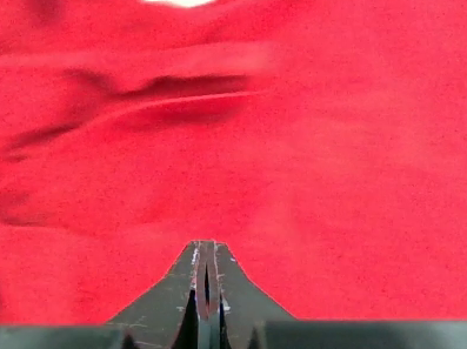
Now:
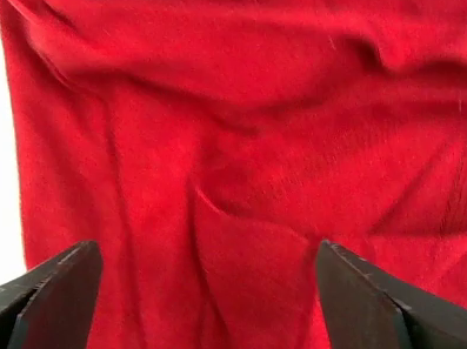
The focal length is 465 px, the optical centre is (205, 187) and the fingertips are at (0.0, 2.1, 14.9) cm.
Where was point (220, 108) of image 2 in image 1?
out of view
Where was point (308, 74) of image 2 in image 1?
[59, 104]
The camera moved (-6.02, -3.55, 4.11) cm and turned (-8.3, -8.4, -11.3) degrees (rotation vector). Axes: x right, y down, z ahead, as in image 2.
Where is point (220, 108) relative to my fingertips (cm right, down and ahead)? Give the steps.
In image 1: out of view, so can't triangulate
Depth ≈ 16.2 cm
Right of the camera = (x - centre x) × depth / focal length = (220 - 205) × 16.2 / 465 = 0.5 cm
Down from the camera = (y - centre y) × depth / focal length = (108 - 187) × 16.2 / 465 = -2.8 cm
From the fingertips = (right, down, depth) - fingertips = (0.5, -2.8, 16.2) - (0.0, 2.1, 14.9) = (0.5, -4.9, 1.3) cm
Between the fingers? no
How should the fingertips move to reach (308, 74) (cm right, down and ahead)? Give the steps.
In image 1: (59, 104)
Lens distortion: small
Corrected for the turn = (59, 104) rotated by (8.3, 8.4, 11.3) degrees = (152, 15)
Shift in x = 152 - 308 = -156 px
Pixels from centre = 152 - 205 = -53 px
Depth = (focal length × move right - pixels from centre × move ahead) / shift = (465 × (-6.02) - (-53) × 4.11) / (-156) = (-2799.3 - (-217.83)) / (-156) = -2581.47 / (-156) = 16.5 cm
Right of the camera = (x - centre x) × depth / focal length = (308 - 205) × 16.5 / 465 = 3.7 cm
Down from the camera = (y - centre y) × depth / focal length = (74 - 187) × 16.5 / 465 = -4.0 cm
From the fingertips = (right, down, depth) - fingertips = (3.7, -4.0, 16.5) - (0.0, 2.1, 14.9) = (3.7, -6.1, 1.6) cm
Between the fingers? no
